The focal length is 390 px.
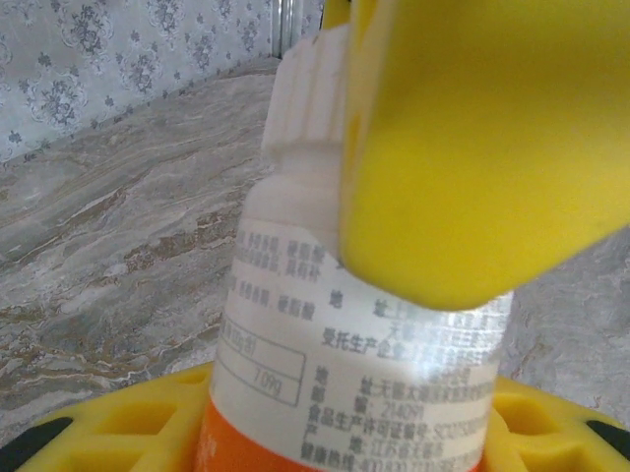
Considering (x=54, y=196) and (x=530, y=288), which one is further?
(x=54, y=196)

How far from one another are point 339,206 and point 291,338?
0.66 inches

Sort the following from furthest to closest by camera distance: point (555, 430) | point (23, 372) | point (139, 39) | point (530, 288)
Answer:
point (139, 39)
point (530, 288)
point (23, 372)
point (555, 430)

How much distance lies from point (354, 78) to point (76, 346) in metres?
0.294

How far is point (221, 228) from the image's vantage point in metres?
0.359

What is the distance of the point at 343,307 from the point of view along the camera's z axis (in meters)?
0.045

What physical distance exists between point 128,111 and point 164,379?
20.26 inches

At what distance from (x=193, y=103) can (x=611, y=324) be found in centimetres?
53.8

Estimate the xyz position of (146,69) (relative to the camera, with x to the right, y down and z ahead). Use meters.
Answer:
(-0.231, -0.223, 0.510)

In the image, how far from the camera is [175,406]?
0.219ft

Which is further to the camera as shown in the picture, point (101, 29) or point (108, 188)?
point (101, 29)

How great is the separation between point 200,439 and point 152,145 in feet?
1.474

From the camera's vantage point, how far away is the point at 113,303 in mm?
288

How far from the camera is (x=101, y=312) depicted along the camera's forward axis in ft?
0.924

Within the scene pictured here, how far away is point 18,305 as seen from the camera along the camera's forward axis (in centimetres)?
27.8

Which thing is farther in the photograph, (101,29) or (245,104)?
(245,104)

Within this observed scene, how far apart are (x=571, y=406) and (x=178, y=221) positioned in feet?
1.130

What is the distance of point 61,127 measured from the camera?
441mm

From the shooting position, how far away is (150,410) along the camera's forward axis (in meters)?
0.067

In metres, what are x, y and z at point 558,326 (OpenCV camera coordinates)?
(0.198, 0.075, 0.316)

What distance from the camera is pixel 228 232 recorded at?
35.7 centimetres

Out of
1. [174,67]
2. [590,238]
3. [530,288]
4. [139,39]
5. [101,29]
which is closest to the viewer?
[590,238]

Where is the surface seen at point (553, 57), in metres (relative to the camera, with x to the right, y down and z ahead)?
(0.016, -0.012, 0.026)
